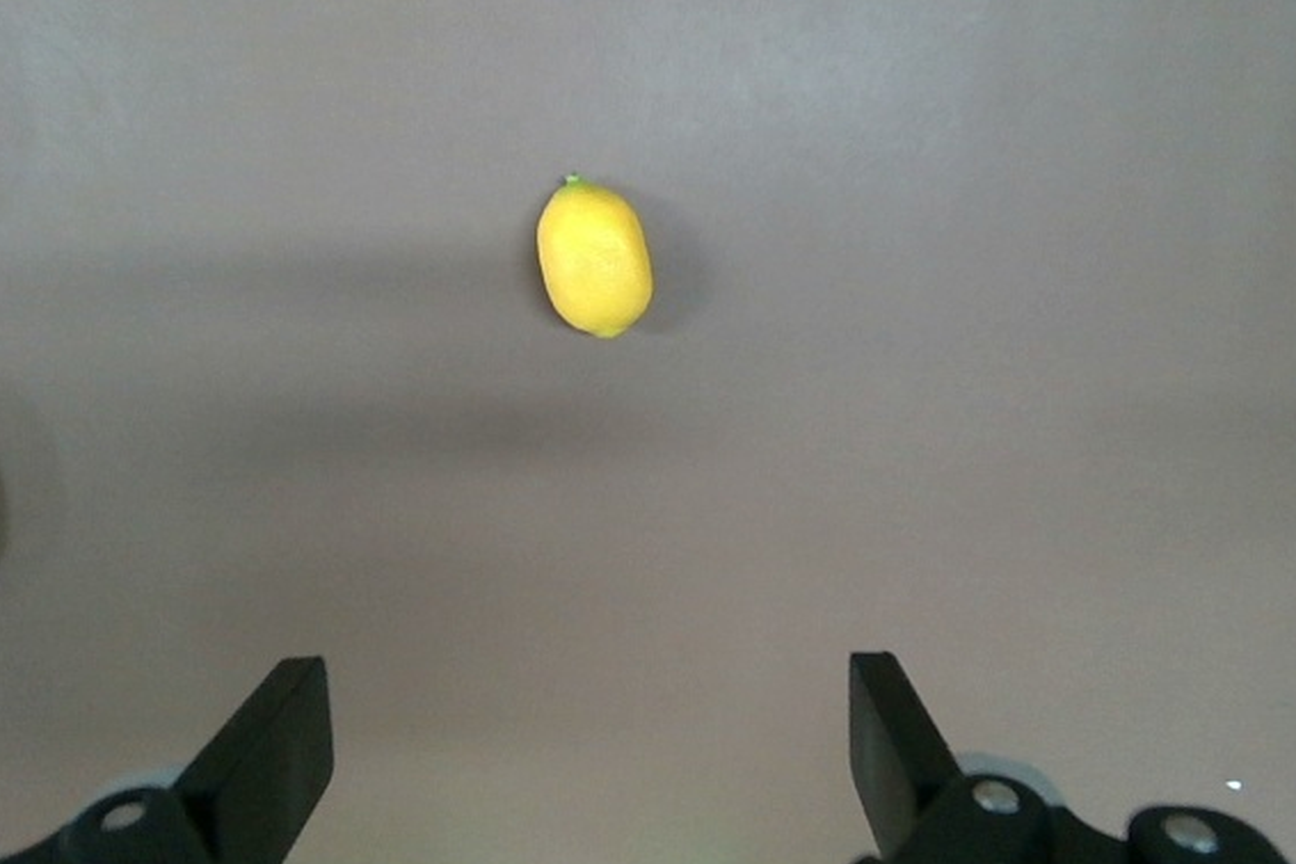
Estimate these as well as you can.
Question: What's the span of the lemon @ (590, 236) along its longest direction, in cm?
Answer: 9.2

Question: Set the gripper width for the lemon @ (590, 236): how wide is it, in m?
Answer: 0.057

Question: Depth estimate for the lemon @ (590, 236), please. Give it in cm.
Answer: 46.7

